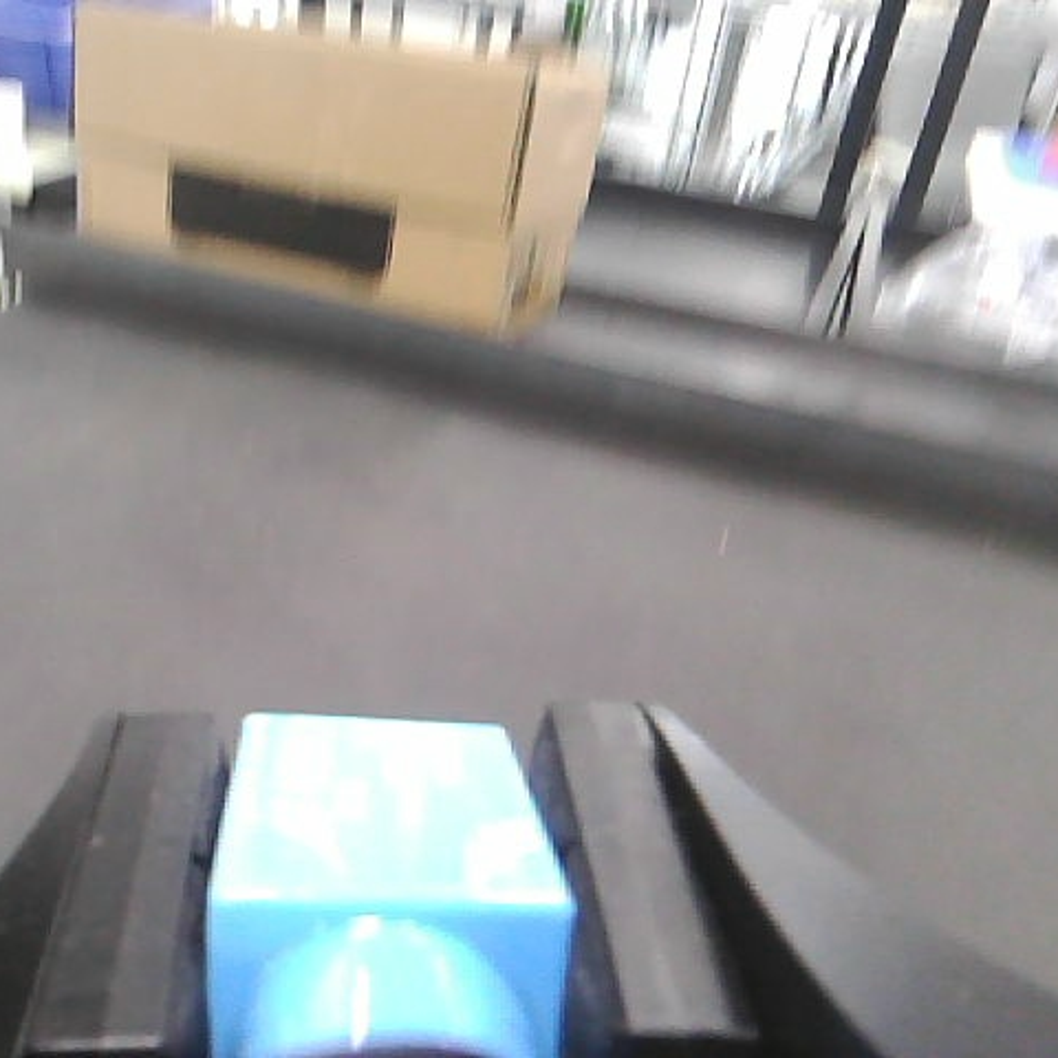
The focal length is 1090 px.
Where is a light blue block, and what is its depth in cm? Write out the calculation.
Pixel: (386, 827)
Edge pixels: (208, 886), (569, 886)
Size in pixels = 569 − 208 = 361 px
Real size ≈ 2.8 cm
Distance from the camera = focal length × real size ÷ size in pixels = 1090 × 2.8 ÷ 361 = 8.5 cm
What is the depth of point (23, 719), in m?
0.655
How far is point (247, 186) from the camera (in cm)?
109.2
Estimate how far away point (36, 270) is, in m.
1.210
